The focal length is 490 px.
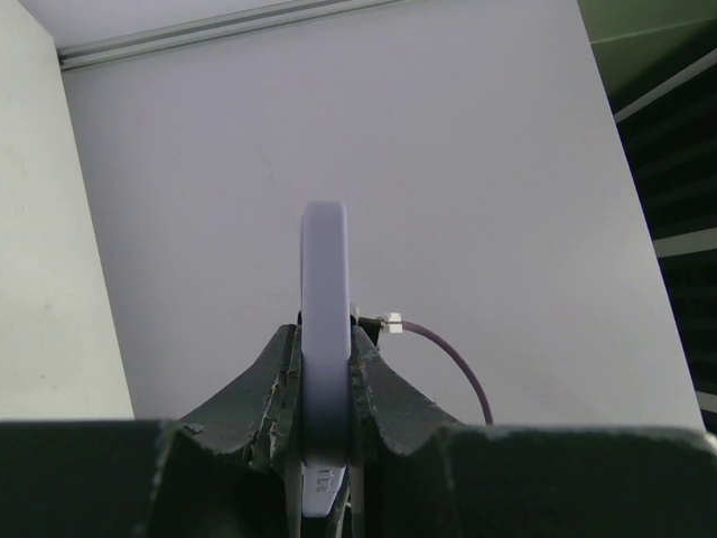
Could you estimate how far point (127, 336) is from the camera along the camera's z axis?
0.762 m

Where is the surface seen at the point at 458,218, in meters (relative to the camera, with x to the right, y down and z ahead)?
(0.166, -0.085, 0.827)

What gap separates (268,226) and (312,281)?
69.8 cm

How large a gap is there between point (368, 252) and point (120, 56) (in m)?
0.517

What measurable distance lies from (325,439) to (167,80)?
0.829 meters

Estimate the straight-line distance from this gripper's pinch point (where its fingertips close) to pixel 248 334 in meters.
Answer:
0.665

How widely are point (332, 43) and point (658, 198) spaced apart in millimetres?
1269

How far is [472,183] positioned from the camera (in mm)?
832

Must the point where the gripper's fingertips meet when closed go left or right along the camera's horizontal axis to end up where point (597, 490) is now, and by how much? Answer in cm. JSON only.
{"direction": "right", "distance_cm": 2.5}

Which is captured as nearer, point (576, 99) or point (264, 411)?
point (264, 411)

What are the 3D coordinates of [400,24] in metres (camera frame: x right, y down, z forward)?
(0.070, -0.415, 0.831)

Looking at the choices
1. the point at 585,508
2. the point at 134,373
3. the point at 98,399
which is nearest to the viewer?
the point at 585,508

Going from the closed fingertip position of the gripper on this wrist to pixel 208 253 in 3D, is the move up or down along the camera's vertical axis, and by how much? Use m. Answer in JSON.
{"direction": "up", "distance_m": 0.044}

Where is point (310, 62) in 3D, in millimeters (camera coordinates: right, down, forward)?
(-81, -346, 812)

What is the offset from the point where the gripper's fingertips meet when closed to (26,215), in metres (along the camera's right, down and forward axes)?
(-0.379, -0.082, 0.395)

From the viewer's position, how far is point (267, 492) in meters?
0.061

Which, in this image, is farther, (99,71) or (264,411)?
(99,71)

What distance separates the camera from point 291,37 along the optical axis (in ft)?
2.660

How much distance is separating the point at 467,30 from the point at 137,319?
73.6 cm

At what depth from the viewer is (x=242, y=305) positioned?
30.94 inches

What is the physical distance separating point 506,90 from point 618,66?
94.0 cm

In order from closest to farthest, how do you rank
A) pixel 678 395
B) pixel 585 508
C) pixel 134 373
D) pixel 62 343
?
pixel 585 508 < pixel 62 343 < pixel 134 373 < pixel 678 395

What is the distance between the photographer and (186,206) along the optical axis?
30.77 inches

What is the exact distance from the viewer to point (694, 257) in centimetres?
150.5

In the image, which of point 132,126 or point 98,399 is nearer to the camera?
point 98,399

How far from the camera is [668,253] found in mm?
1533

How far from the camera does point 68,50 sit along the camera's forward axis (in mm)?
746
